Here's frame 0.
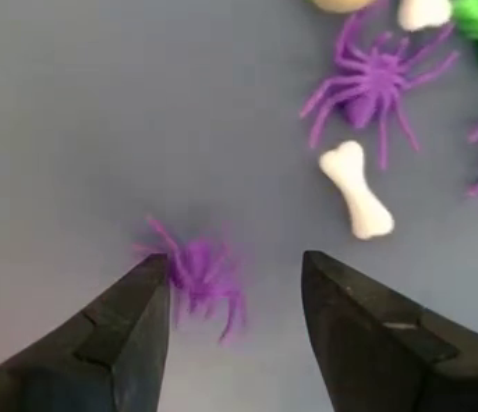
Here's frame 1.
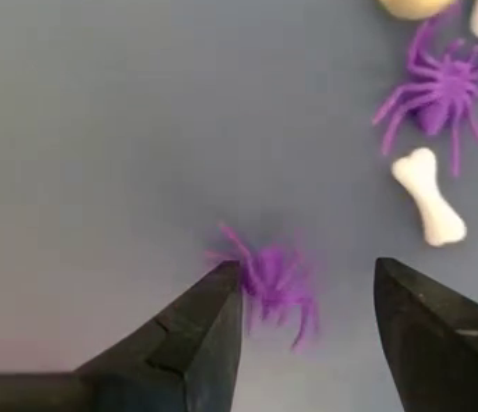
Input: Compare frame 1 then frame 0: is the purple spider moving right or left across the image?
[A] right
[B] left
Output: B
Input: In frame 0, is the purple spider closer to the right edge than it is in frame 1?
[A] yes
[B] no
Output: B
